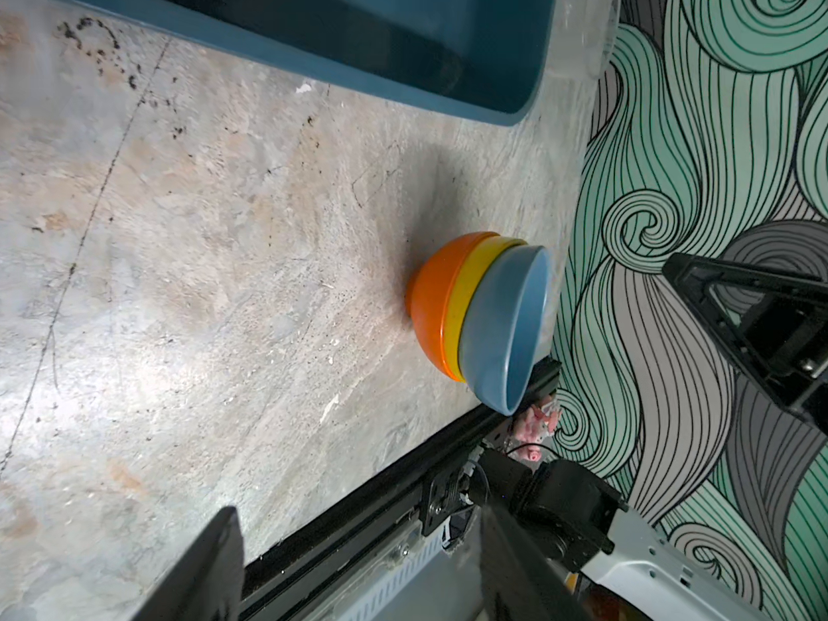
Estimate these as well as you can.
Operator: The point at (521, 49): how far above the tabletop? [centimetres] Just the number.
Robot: 5.8
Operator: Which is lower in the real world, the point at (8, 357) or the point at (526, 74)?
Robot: point at (8, 357)
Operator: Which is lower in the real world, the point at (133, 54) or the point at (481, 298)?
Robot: point at (133, 54)
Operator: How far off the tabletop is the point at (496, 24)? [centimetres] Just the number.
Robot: 3.6
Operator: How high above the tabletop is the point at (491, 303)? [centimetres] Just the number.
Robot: 8.7
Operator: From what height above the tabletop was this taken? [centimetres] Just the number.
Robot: 20.8
